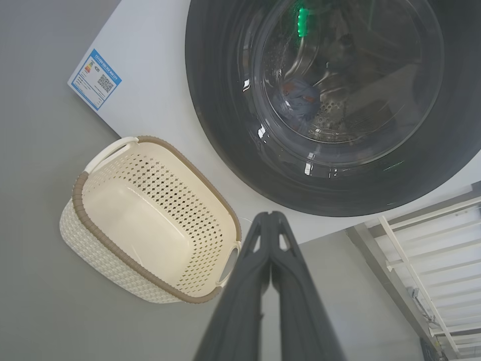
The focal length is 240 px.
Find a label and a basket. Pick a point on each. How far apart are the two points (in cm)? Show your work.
Label: at (95, 83), depth: about 46.0 cm
Basket: at (149, 224), depth: about 51.2 cm
Difference across the image: about 29.5 cm
Depth difference = 51.2 - 46.0 = 5.2 cm
Total distance = sqrt(difference across the image^2 + depth difference^2) = sqrt(29.5^2 + 5.2^2) = 30.0 cm
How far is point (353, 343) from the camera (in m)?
1.008
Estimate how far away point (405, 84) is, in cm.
40.5
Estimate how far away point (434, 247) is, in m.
1.570
